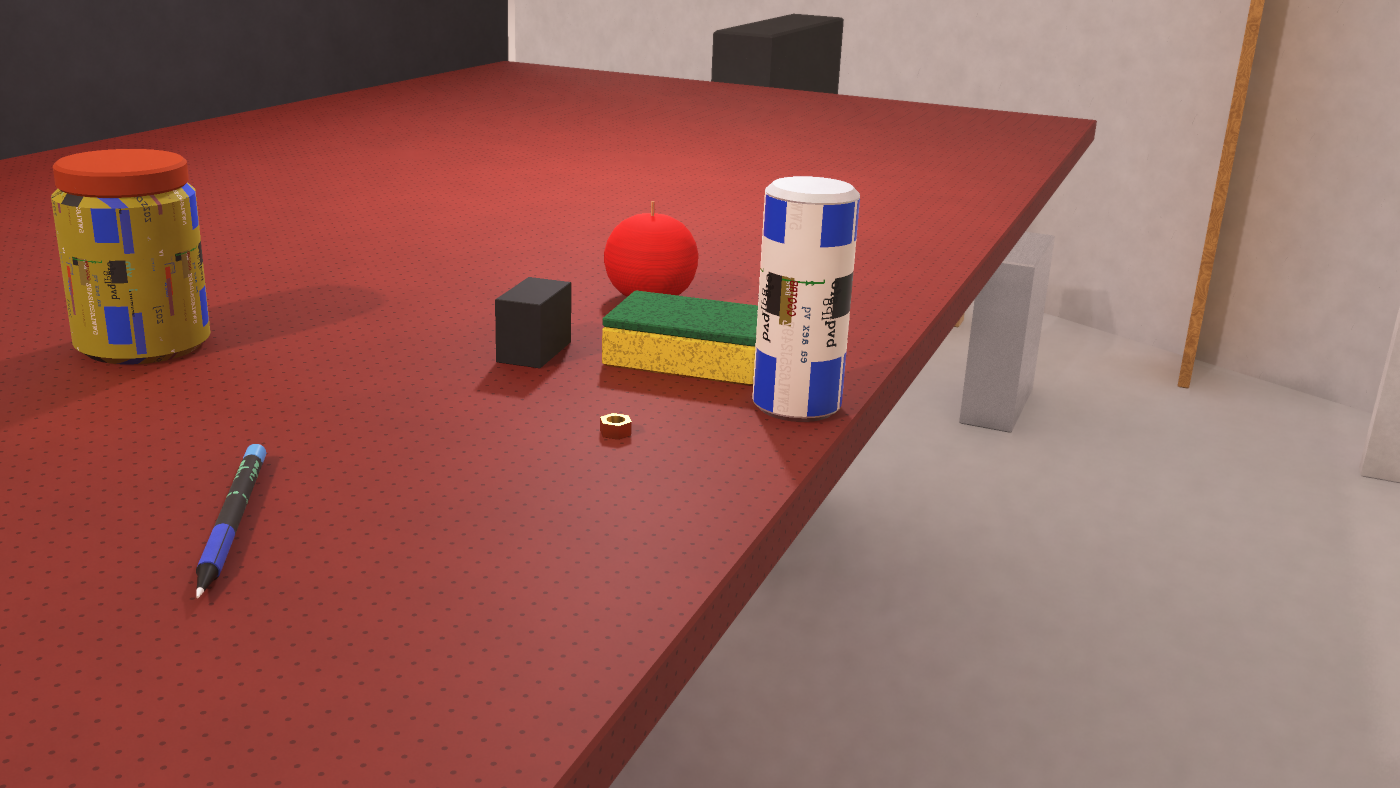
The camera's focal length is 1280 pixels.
Q1. How far away from the viewer does the sponge near x=682, y=337 sit? (in inches) No need to be exact. Use a full sentence.
A1. The estimated depth of the sponge near x=682, y=337 from the camera is 31 inches.

Q2. Is the point at x=92, y=586 nearer than 30 inches to the camera or not? Write 1 for yes and 0 for no.
A2. 1

Q3. Looking at this photo, what's the depth of the pen near x=229, y=518? (in inches) No need to be exact. Tell me briefly.
A3. The scene depth at the pen near x=229, y=518 is 23 inches.

Q4. nearer the camera? the point at x=1017, y=41 or the can near x=804, y=297
Use a full sentence.
A4. Depth-wise, of the point at x=1017, y=41 and the can near x=804, y=297, the nearer is the can near x=804, y=297.

Q5. Looking at this photo, would you say the nut near x=615, y=426 is nearer to the camera than the point at x=1345, y=561? Write 1 for yes and 0 for no.
A5. 1

Q6. How much distance separates the camera from the point at x=1075, y=711? (in inches) No need to be exact. Use a full sentence.
A6. The distance between the lens and the point at x=1075, y=711 is 81 inches.

